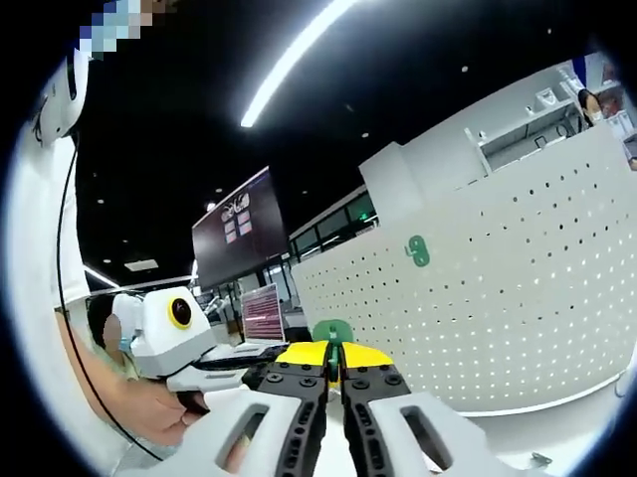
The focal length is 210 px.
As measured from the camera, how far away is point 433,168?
247.4 cm

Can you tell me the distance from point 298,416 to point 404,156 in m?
3.209

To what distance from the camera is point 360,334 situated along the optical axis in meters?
0.384

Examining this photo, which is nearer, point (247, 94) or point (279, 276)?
point (247, 94)

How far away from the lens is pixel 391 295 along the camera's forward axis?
325 millimetres

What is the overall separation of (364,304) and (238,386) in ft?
0.975

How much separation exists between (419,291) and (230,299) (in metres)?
4.339

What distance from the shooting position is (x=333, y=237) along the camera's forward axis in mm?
4591

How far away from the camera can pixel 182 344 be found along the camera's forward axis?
119 millimetres

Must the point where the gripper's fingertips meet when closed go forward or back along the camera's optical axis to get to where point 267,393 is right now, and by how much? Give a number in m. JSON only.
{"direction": "back", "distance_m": 0.070}

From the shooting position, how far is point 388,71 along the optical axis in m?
1.527

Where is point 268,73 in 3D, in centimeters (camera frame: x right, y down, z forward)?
(-46.5, -129.1, 113.1)

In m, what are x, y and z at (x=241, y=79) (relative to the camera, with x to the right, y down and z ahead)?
(-0.769, -1.430, 1.277)

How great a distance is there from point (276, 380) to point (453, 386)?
0.336 metres

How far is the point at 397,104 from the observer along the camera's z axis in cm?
204.1

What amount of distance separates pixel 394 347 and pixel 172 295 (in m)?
0.340

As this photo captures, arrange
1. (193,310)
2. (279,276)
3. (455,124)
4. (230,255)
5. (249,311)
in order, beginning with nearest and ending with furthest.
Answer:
1. (193,310)
2. (230,255)
3. (249,311)
4. (455,124)
5. (279,276)

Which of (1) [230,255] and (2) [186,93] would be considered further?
(2) [186,93]

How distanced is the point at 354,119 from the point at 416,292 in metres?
2.509

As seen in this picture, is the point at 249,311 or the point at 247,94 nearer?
the point at 249,311

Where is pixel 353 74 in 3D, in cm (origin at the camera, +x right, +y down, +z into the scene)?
(22.9, -167.2, 154.3)

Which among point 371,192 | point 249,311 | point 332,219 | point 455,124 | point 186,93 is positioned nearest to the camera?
point 249,311

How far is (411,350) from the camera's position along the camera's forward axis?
30.2 centimetres

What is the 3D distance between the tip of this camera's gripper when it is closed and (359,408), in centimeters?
7.3

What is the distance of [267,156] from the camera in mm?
2479

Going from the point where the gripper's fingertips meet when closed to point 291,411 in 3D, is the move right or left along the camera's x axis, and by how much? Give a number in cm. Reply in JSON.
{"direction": "left", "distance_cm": 2.4}

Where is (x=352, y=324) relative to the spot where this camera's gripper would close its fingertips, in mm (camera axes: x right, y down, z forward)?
(34, 104, 271)
